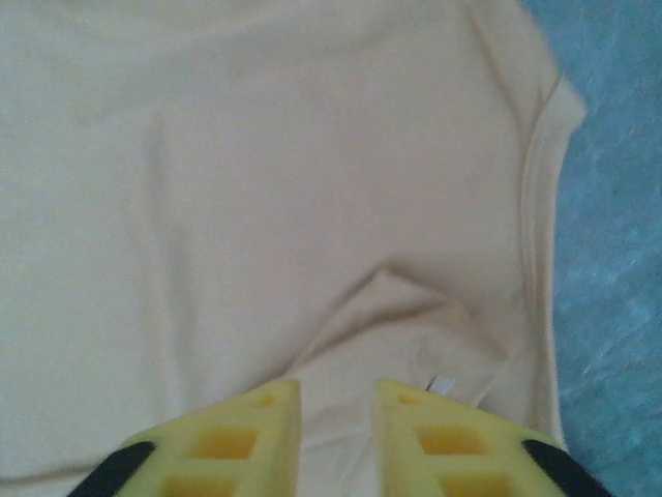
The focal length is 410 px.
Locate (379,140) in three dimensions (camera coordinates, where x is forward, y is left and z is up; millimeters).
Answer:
(164, -18, 42)

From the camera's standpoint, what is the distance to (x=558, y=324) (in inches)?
6.81

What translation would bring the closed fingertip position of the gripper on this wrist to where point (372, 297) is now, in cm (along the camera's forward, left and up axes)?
(8.7, -1.6, 1.2)

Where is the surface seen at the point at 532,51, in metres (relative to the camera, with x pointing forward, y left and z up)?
(0.149, -0.073, 0.072)

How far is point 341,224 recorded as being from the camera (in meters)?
0.174

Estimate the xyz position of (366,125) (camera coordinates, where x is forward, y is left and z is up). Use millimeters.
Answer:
(163, -13, 48)

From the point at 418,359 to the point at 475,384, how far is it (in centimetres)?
2.8

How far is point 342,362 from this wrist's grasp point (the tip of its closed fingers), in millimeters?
100

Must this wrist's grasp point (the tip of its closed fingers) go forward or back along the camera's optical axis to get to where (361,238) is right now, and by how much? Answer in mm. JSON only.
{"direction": "forward", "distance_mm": 81}

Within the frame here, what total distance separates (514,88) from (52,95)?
0.640ft

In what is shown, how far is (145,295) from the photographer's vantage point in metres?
0.196

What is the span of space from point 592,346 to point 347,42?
0.163 meters

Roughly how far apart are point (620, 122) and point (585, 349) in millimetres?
94

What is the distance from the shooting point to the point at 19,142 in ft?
0.607

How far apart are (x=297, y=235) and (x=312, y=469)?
4.89 inches

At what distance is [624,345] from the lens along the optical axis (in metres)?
0.171

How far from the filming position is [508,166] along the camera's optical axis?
0.160 meters

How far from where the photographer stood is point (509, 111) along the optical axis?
155 mm

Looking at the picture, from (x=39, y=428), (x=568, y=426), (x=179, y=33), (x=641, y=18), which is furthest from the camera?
(x=39, y=428)

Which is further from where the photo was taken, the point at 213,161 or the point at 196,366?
the point at 196,366

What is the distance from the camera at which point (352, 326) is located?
186 millimetres

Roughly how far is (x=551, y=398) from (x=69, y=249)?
0.780 feet

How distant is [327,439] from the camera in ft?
0.665

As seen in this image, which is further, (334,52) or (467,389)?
(467,389)

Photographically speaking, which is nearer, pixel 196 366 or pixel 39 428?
pixel 196 366

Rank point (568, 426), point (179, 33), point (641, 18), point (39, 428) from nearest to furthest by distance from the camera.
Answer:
point (641, 18), point (179, 33), point (568, 426), point (39, 428)

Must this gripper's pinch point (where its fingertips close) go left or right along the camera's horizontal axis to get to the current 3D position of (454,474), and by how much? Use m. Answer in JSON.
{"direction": "right", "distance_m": 0.017}
